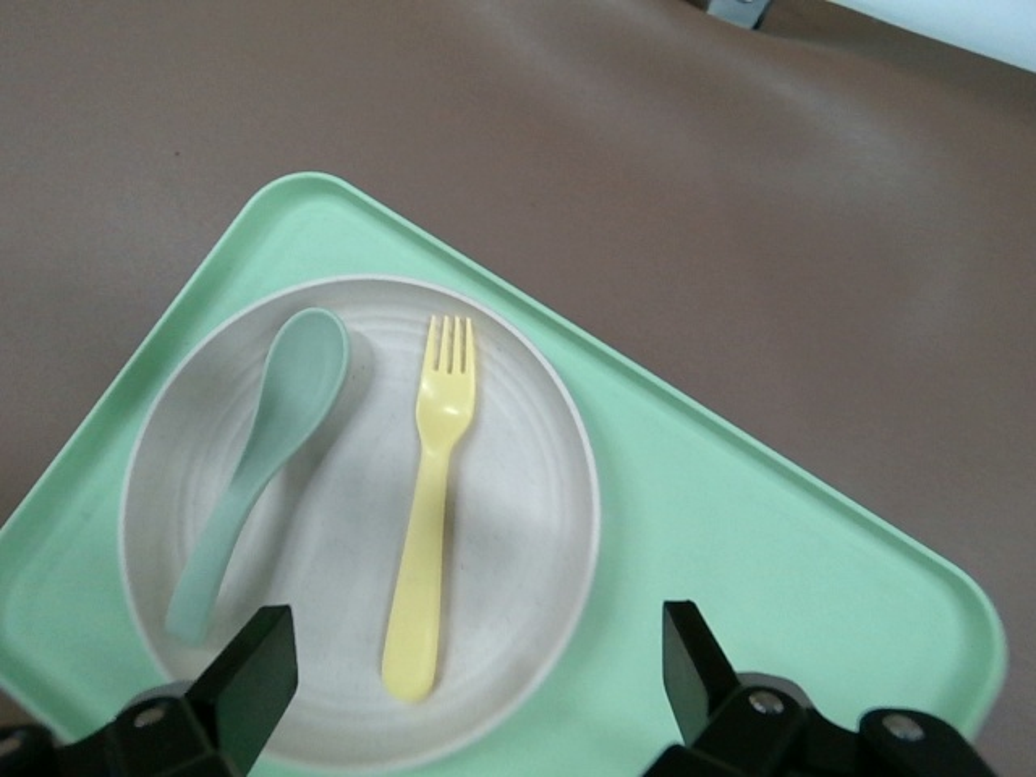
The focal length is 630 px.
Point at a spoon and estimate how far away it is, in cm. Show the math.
Location: (261, 470)
Opposite edges: (197, 643), (327, 312)
Size in pixels = sqrt((327 - 197)^2 + (643 - 312)^2) = 356 px
True size ≈ 14.2 cm
Depth = focal length * true size / size in pixels = 630 * 14.2 / 356 = 25.1 cm
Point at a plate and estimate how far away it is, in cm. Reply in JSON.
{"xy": [518, 470], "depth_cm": 26.5}
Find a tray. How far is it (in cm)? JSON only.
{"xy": [729, 552], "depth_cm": 25.9}
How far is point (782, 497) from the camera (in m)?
0.26
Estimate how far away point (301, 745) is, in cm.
25.1
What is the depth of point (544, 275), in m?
0.29
